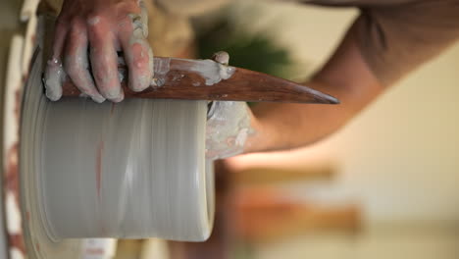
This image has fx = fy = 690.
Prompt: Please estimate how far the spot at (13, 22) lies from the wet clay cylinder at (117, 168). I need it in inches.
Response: 6.8in

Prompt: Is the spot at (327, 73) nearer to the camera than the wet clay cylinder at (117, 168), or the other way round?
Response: The wet clay cylinder at (117, 168)

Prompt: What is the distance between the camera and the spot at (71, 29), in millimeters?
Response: 660mm

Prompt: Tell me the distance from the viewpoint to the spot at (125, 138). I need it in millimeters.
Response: 696mm

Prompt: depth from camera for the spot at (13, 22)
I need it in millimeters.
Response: 629mm

